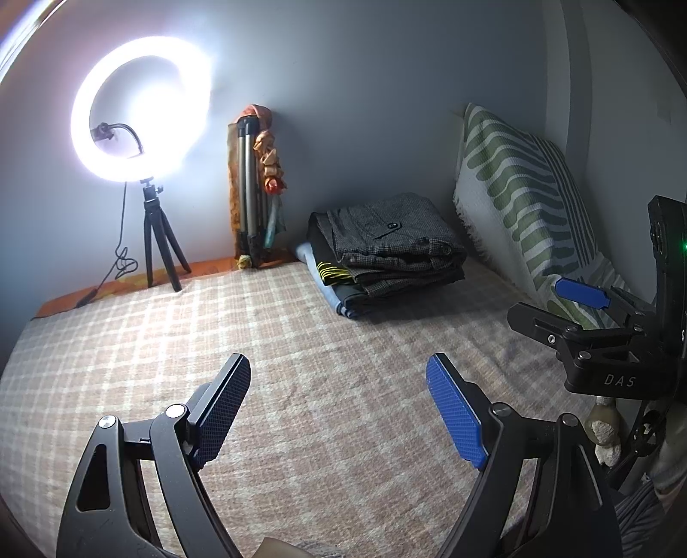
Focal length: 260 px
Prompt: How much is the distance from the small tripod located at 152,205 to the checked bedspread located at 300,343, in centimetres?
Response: roughly 35 centimetres

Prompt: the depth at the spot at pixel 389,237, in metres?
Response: roughly 0.42 metres

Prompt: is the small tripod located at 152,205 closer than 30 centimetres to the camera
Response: no

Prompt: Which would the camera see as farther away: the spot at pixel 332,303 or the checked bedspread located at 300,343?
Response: the spot at pixel 332,303

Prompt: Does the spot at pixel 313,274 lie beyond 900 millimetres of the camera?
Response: no

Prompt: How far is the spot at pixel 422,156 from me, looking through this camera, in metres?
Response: roughly 0.59 metres

